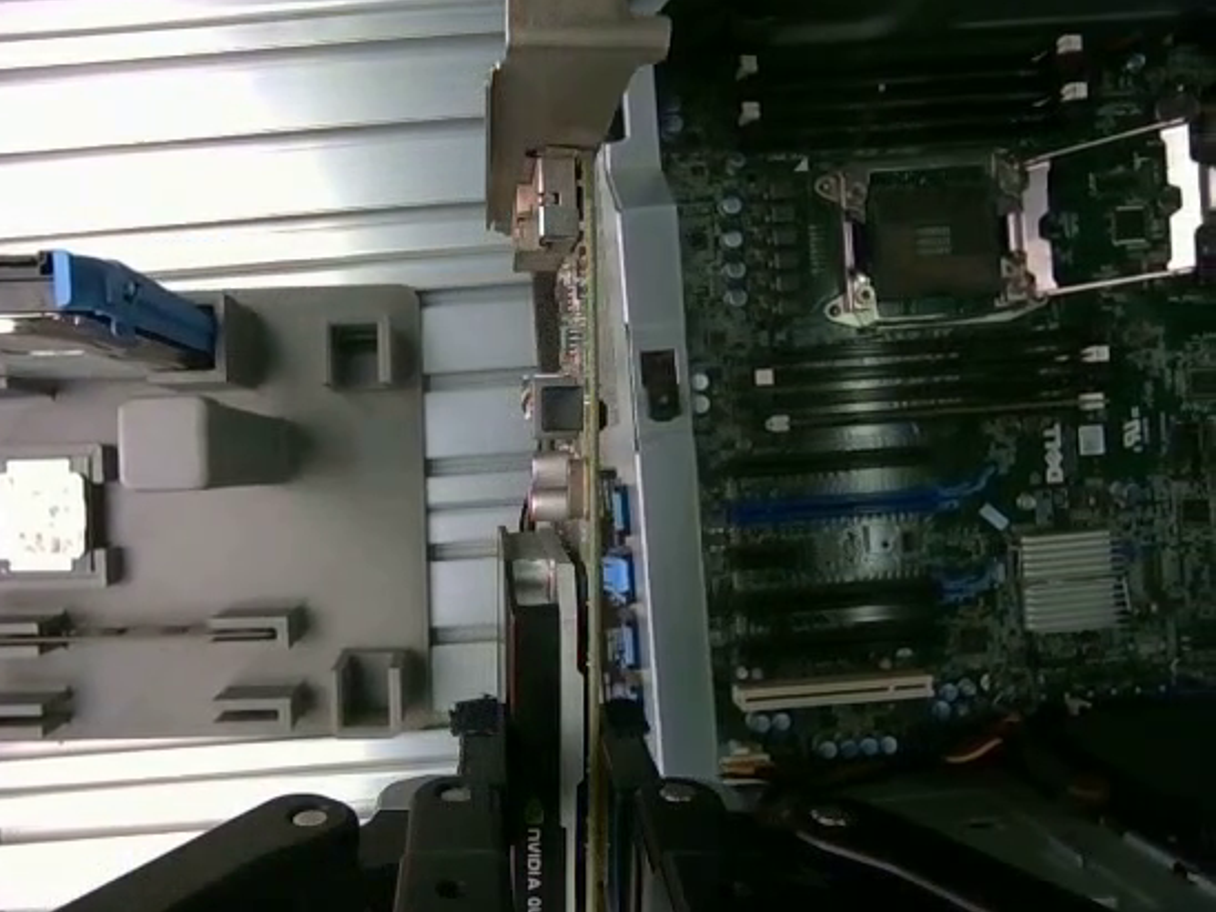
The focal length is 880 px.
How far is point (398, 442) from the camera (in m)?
0.41
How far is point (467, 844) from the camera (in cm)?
9.5
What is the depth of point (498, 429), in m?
0.41
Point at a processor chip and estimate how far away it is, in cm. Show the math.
Location: (933, 231)
Edge pixels: (868, 239), (1001, 239)
Span in the image = 1001 - 868 = 133 px
Actual span ≈ 6.1 cm
Depth = focal length * actual span / span in the image = 880 * 6.1 / 133 = 40.4 cm
